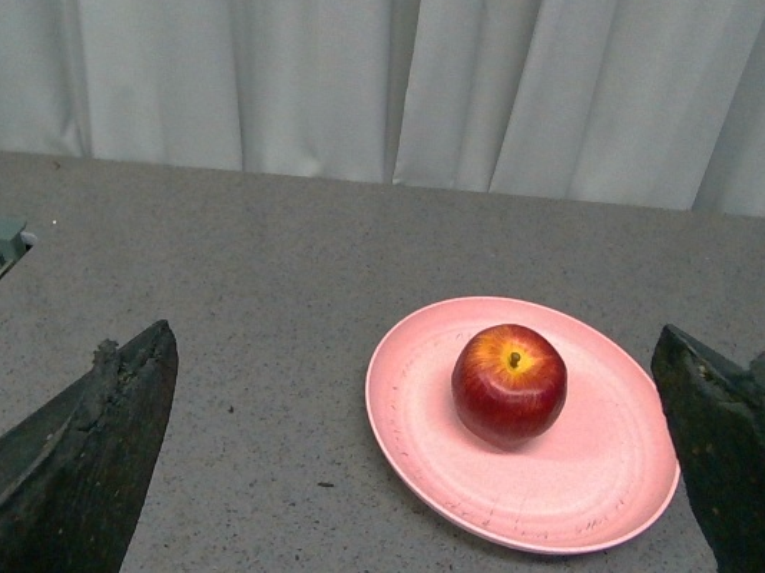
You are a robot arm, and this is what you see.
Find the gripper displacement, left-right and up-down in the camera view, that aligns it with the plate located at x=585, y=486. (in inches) right: 5.8 / down: 10.8
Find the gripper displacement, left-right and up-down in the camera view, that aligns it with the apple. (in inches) right: 3.6 / down: 8.0
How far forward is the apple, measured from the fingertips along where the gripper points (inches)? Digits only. 7.9
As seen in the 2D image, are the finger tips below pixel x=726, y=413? no
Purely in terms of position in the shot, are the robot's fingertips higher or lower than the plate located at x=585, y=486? higher
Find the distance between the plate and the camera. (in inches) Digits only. 15.3
